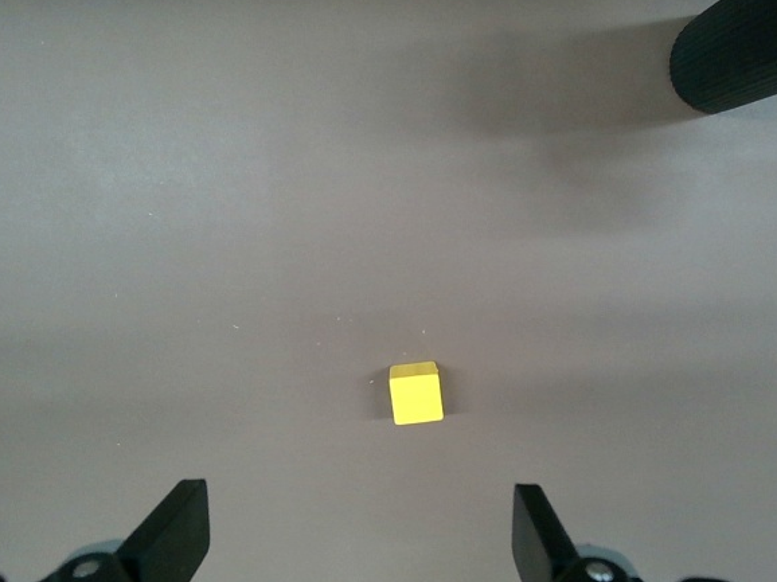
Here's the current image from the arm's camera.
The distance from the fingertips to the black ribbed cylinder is seventeen inches.
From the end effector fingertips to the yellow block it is fourteen inches.
